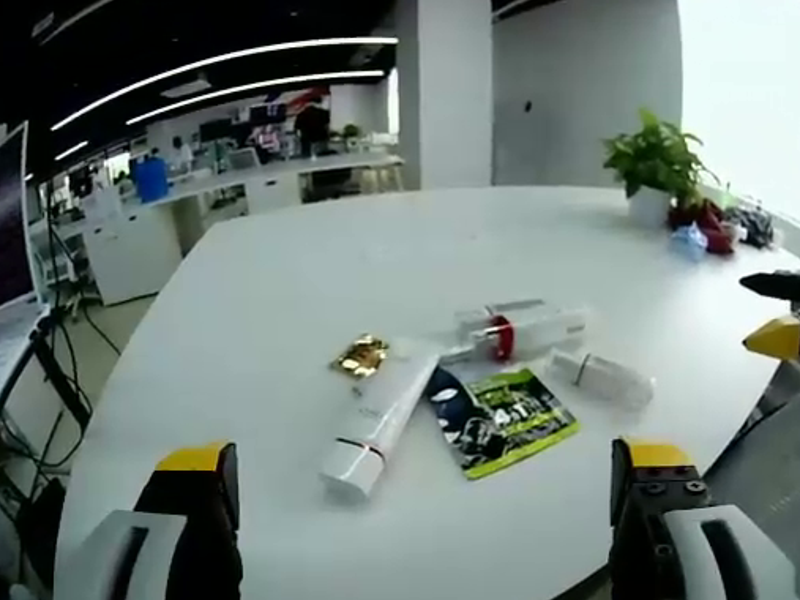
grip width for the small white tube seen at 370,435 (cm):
4.5
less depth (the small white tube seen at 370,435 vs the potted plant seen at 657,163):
small white tube
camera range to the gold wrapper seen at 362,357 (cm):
36.9
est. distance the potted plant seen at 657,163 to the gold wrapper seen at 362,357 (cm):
94.6
